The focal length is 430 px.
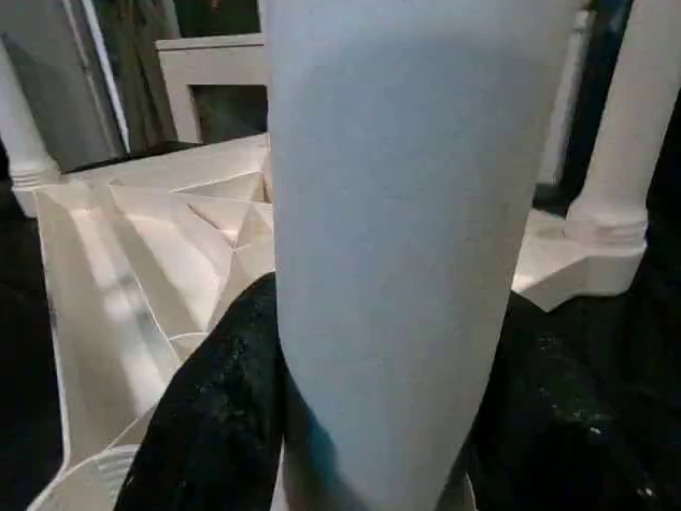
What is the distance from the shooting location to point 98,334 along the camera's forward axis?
0.279 m

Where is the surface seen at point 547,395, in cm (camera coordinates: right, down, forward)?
(2.9, 2.0, 5.9)

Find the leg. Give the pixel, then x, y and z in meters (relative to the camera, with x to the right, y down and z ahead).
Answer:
[406, 211], at (0.008, -0.005, 0.052)

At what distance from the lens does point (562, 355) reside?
0.212 ft

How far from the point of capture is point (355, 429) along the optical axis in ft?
0.218

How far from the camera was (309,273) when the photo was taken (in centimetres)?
6.0

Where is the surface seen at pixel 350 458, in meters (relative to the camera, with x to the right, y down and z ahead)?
(0.001, 0.033, 0.069)

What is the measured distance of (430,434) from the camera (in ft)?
0.220

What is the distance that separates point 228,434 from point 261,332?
1.8 cm

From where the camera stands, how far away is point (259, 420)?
0.203 ft

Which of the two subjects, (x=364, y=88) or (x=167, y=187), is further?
(x=167, y=187)

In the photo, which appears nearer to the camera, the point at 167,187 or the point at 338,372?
the point at 338,372

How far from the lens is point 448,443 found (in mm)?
69

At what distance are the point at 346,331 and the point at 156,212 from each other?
433 millimetres

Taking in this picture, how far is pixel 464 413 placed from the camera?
6.8 cm

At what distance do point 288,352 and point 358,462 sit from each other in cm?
2.1

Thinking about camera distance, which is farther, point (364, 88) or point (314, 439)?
point (314, 439)

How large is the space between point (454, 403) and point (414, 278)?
0.024 meters
